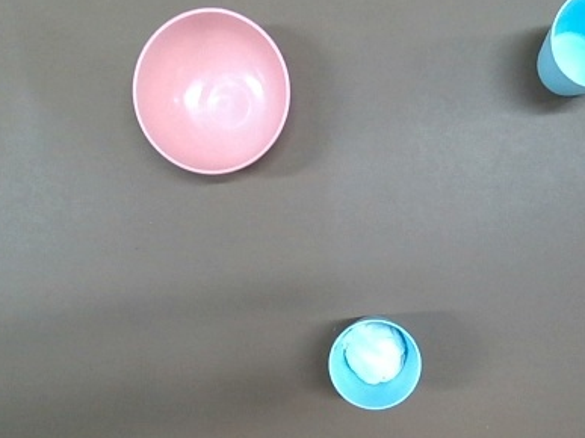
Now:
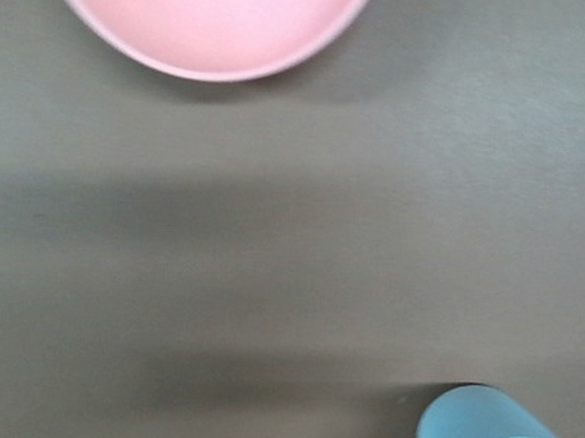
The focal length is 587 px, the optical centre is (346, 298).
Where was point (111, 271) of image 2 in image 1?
[174, 273]
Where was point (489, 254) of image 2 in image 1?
[368, 244]
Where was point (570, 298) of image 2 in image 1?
[416, 263]
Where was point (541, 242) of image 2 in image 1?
[395, 235]
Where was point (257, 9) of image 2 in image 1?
[236, 137]
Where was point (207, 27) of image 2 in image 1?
[214, 148]
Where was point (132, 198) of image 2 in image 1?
[183, 234]
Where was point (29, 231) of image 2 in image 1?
[132, 257]
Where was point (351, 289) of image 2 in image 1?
[299, 270]
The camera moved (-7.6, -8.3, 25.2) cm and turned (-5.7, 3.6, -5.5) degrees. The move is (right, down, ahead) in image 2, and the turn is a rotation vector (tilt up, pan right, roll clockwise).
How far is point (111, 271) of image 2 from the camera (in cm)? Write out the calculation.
In image 1: (174, 273)
Lens distortion: small
Without the rotation = (174, 273) rotated by (5.7, -3.6, 5.5) degrees = (137, 194)
Disparity in y = 194 - 271 = -77 px
Pixels from centre = 194 - 298 = -104 px
Depth = (focal length · move down - pixels from centre · move ahead) / disparity = (587 · (-8.3) - (-104) · 25.2) / (-77) = (-4872.1 - (-2620.8)) / (-77) = -2251.3 / (-77) = 29.2 cm
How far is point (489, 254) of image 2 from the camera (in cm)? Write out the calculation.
In image 1: (368, 244)
Lens distortion: small
Without the rotation = (368, 244) rotated by (5.7, -3.6, 5.5) degrees = (339, 185)
Disparity in x = 339 - 489 = -150 px
Pixels from centre = 339 - 346 = -7 px
Depth = (focal length · move right - pixels from centre · move ahead) / disparity = (587 · (-7.6) - (-7) · 25.2) / (-150) = (-4461.2 - (-176.4)) / (-150) = -4284.8 / (-150) = 28.6 cm
